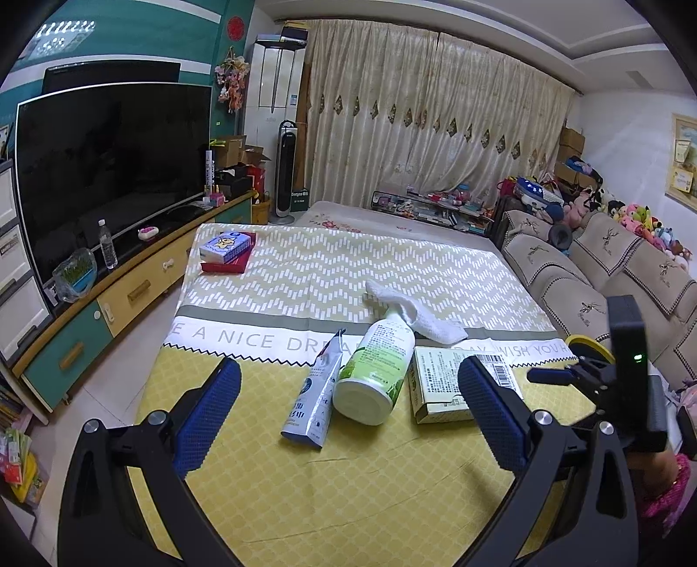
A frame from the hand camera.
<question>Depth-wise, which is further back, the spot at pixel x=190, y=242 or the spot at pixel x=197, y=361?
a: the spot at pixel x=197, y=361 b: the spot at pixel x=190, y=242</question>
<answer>b</answer>
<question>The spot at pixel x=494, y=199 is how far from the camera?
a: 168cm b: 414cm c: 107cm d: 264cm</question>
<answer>d</answer>
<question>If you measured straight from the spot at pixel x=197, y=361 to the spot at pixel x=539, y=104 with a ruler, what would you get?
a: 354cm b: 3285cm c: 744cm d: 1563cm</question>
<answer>a</answer>
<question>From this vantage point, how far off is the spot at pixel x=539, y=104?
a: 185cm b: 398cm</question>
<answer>a</answer>
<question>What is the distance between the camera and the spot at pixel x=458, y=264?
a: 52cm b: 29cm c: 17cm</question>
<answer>a</answer>
